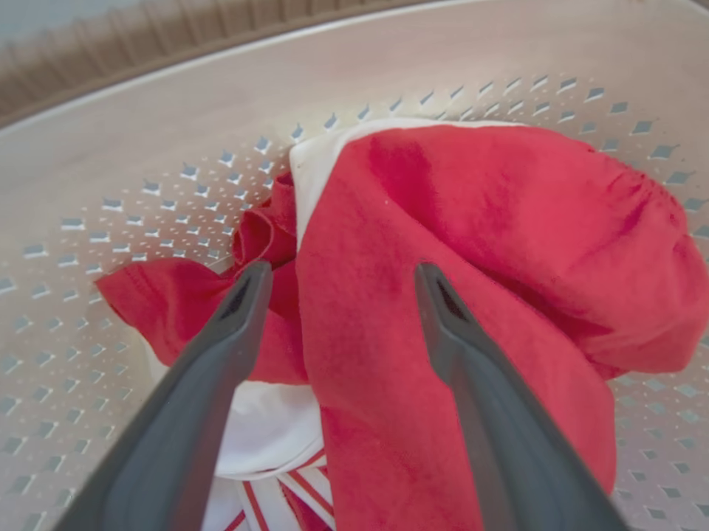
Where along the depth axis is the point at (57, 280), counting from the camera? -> 0.107 metres.
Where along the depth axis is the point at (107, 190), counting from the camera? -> 0.091 metres.
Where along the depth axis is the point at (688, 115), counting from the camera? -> 0.136 metres.
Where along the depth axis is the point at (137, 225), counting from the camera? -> 0.113 metres.
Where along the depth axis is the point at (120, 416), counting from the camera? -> 0.147 metres.
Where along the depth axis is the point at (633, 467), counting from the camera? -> 0.182 metres.
